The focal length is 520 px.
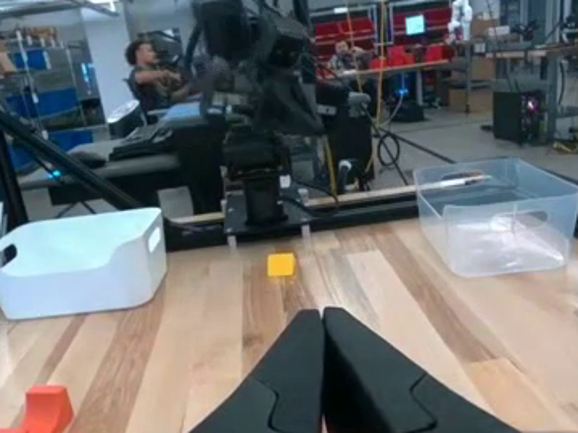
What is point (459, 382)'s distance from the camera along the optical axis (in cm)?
39.0

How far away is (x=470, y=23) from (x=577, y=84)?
1.281 metres

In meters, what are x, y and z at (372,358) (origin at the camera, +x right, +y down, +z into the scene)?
(0.013, 0.022, 0.079)

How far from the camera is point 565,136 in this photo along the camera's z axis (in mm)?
4938

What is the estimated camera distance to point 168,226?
0.770m

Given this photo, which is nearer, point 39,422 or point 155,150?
point 39,422

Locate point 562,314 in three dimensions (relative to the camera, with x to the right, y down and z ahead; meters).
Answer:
(0.244, 0.088, 0.465)

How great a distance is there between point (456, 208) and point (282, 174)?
11.38 inches

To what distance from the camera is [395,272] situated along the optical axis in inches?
23.35

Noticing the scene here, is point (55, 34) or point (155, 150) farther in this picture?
point (55, 34)

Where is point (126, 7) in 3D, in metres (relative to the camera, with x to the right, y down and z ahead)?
(-1.290, -1.654, 4.143)

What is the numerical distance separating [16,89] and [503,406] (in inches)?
176.20

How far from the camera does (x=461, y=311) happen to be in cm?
49.2

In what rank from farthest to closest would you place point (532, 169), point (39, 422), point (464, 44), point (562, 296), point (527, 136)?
point (527, 136)
point (464, 44)
point (532, 169)
point (562, 296)
point (39, 422)

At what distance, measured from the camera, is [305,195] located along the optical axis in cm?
85.5

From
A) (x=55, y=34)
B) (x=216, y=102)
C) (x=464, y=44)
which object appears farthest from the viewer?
(x=464, y=44)

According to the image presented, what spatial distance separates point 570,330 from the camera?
17.35 inches

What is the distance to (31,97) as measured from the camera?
407.3 cm

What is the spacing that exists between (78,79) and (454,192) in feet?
13.519

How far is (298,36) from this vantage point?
1.903 feet

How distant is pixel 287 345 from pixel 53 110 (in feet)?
15.094

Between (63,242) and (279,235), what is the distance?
296mm

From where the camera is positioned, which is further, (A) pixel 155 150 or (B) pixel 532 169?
(A) pixel 155 150
